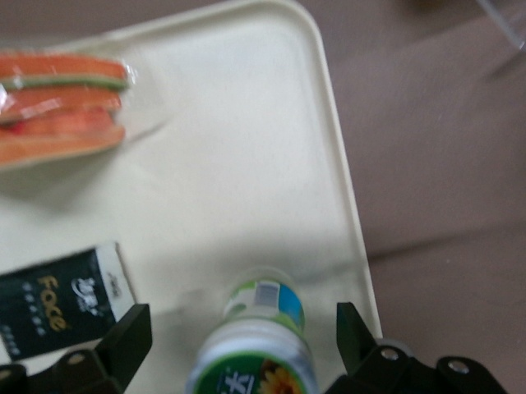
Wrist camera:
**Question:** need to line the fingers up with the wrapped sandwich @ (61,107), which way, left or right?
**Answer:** Left

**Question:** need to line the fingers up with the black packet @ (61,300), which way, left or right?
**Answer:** Left

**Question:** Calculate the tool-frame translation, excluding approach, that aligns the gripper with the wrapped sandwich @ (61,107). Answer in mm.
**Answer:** Left 95 millimetres and up 98 millimetres

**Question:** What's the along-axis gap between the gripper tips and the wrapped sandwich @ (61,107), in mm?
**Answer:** Around 17 millimetres

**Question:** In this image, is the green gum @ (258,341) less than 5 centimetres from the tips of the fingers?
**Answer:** Yep

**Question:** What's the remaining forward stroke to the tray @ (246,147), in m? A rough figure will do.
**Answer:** Around 0.05 metres

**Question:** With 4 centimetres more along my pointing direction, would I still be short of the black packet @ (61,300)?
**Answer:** Nope

